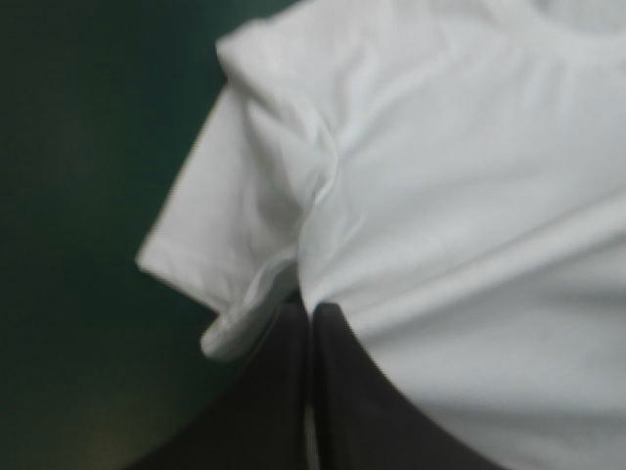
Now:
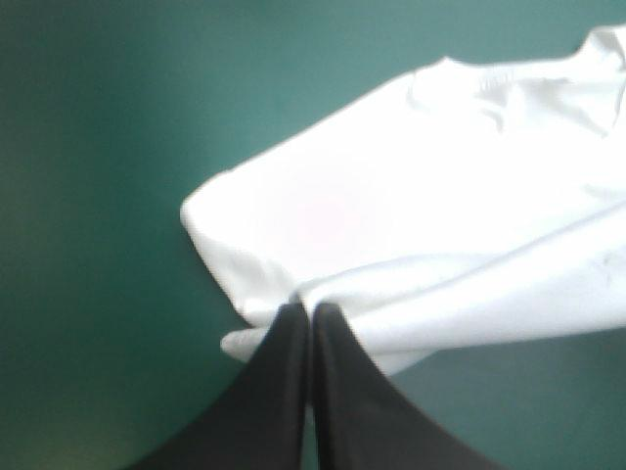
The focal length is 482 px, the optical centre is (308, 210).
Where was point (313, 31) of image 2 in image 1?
out of view
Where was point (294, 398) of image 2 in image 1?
on the gripper
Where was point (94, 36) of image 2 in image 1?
out of view
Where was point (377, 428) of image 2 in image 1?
on the gripper
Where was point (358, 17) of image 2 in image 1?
out of view
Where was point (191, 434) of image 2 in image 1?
on the gripper
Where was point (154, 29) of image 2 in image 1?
out of view
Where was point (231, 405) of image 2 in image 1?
on the gripper
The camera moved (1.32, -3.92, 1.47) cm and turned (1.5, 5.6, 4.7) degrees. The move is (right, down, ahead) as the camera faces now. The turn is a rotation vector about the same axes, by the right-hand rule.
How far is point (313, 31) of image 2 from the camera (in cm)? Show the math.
Match in image 1: out of view, so can't triangulate
Depth ≈ 37.7 cm
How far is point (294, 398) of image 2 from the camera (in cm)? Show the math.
Match in image 1: it moves with the camera, so can't triangulate
Depth ≈ 7.8 cm
